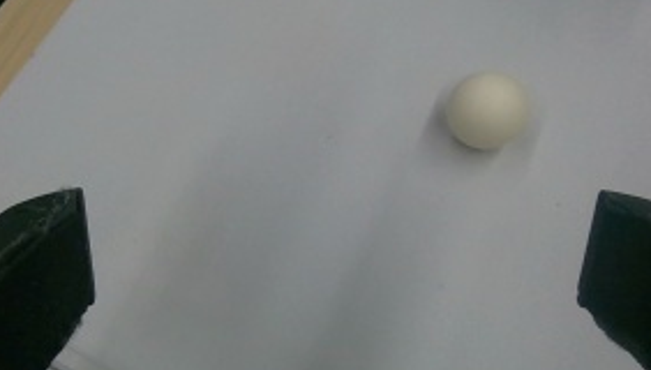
[request] distance from camera to the ball near (488, 109)?
A) 422 millimeters
B) 252 millimeters
C) 150 millimeters
[reply] B
[request] distance from camera to the spot at pixel (42, 331)?
A) 35 millimeters
B) 71 millimeters
C) 294 millimeters
D) 144 millimeters
[reply] B
[request] distance from camera to the spot at pixel (121, 334)?
A) 1112 millimeters
B) 268 millimeters
C) 132 millimeters
D) 546 millimeters
[reply] B
[request] distance from camera to the spot at pixel (395, 158)?
A) 288 millimeters
B) 537 millimeters
[reply] A
[request] distance from camera to the spot at pixel (469, 65)?
A) 805 millimeters
B) 1304 millimeters
C) 497 millimeters
D) 307 millimeters
[reply] D
[request] distance from camera to the spot at pixel (155, 294)?
A) 496 millimeters
B) 275 millimeters
[reply] B
[request] If I'm looking through this camera, how far away is the spot at pixel (569, 12)?
A) 681 millimeters
B) 313 millimeters
[reply] B
[request] Could you work out the distance between the spot at pixel (532, 262) and the ball near (488, 109)?
A) 78 millimeters
B) 135 millimeters
[reply] A
